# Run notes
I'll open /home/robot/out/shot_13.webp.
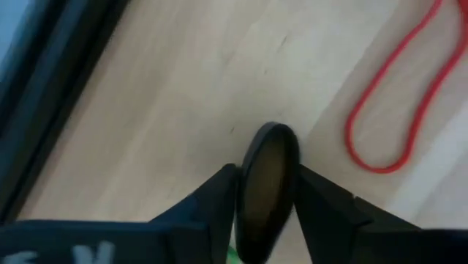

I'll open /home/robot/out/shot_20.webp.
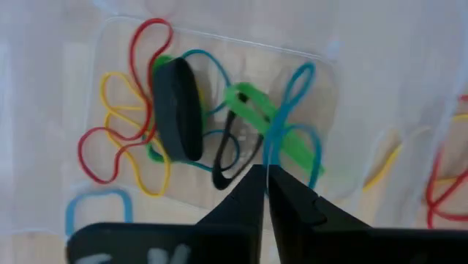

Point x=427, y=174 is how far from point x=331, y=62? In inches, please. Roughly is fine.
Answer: around 3 inches
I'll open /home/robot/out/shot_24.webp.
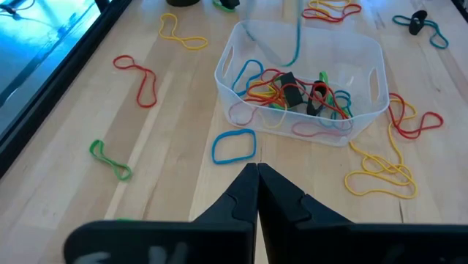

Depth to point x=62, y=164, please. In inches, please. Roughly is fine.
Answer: around 12 inches
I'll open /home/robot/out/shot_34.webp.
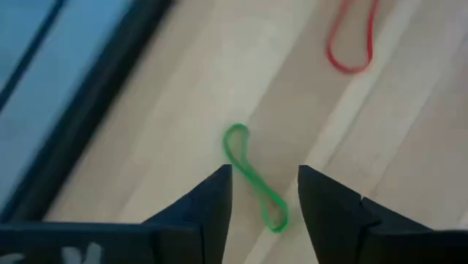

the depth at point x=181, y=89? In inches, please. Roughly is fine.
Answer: around 7 inches
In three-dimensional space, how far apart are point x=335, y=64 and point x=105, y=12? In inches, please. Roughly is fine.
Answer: around 7 inches
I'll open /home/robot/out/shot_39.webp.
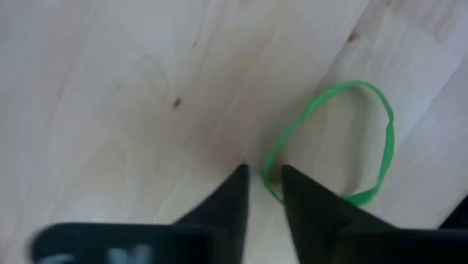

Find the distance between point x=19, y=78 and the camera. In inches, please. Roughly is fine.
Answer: around 4 inches
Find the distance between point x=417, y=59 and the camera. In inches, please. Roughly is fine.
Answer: around 4 inches
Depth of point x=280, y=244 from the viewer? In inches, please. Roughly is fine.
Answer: around 4 inches
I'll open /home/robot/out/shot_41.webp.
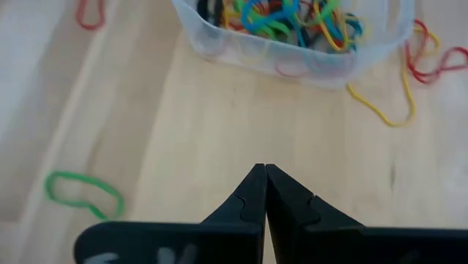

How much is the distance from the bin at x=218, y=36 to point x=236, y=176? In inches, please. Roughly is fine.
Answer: around 5 inches
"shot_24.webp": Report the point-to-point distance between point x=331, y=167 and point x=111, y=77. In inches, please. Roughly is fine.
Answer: around 14 inches
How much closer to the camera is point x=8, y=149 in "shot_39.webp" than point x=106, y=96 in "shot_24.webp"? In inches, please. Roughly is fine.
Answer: 10 inches
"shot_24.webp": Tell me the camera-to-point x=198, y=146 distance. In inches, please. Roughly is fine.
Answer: around 12 inches
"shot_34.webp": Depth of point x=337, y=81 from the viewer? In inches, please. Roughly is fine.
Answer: around 6 inches
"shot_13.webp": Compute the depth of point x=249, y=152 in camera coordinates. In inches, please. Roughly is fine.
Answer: around 3 inches
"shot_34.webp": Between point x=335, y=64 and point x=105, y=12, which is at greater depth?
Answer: point x=105, y=12
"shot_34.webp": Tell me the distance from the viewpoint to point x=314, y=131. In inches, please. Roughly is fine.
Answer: around 6 inches
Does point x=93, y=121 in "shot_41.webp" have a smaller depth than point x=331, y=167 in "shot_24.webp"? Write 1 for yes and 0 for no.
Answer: 1
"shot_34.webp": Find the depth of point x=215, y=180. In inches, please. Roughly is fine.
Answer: around 3 inches
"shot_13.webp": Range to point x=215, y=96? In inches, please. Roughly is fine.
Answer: around 4 inches
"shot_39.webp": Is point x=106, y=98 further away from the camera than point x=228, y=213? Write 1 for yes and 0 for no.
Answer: 1
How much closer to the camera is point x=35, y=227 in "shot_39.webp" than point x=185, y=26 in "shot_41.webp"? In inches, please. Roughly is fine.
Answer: 4 inches
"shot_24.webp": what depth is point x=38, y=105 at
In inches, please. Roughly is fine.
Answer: around 13 inches
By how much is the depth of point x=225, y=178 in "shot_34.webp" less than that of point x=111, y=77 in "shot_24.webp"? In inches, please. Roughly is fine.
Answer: 12 inches
